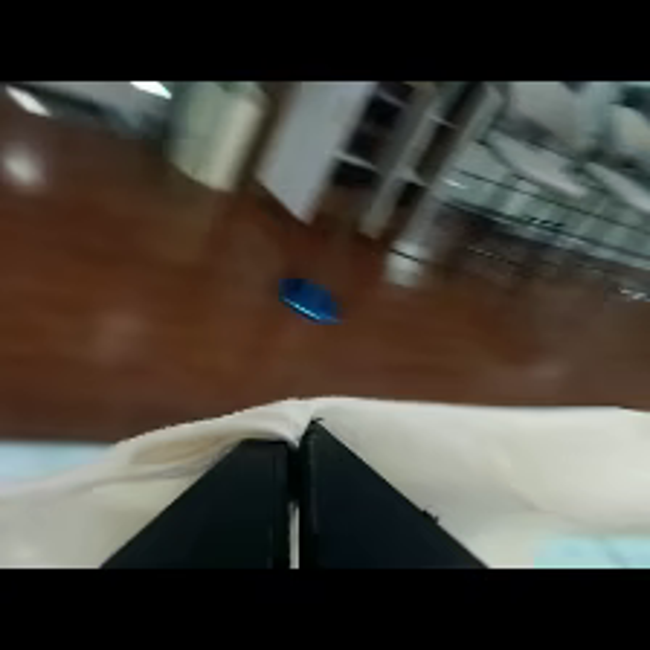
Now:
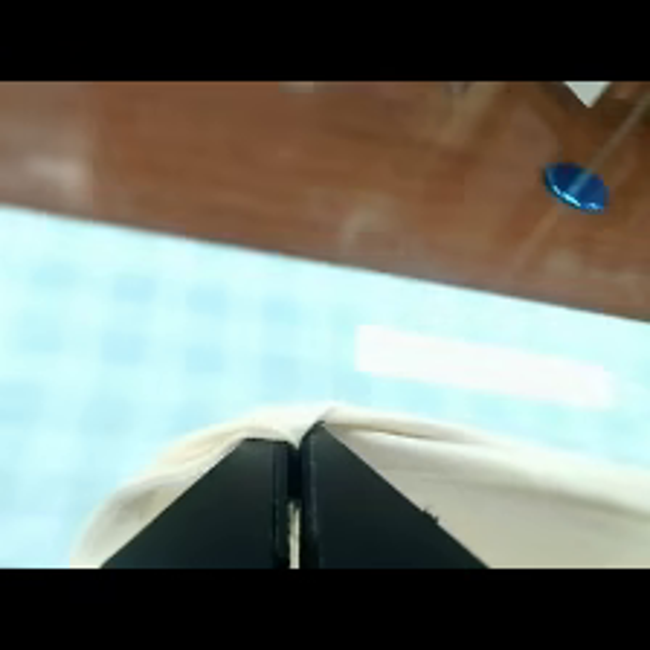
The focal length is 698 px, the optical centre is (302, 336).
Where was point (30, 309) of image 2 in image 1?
out of view
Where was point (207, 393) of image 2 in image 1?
out of view
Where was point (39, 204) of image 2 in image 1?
out of view
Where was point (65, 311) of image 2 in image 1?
out of view
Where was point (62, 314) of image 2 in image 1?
out of view
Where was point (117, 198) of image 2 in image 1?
out of view
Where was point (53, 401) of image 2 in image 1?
out of view
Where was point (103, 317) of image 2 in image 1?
out of view
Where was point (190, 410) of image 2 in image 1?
out of view
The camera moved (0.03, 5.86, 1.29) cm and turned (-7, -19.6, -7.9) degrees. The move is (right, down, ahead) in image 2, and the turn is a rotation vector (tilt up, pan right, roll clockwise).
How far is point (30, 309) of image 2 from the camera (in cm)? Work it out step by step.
Same point in image 1: out of view, so can't triangulate
Depth by eye ≈ 65.0 cm
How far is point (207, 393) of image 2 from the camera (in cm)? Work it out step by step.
Same point in image 1: out of view, so can't triangulate
Depth by eye ≈ 65.3 cm
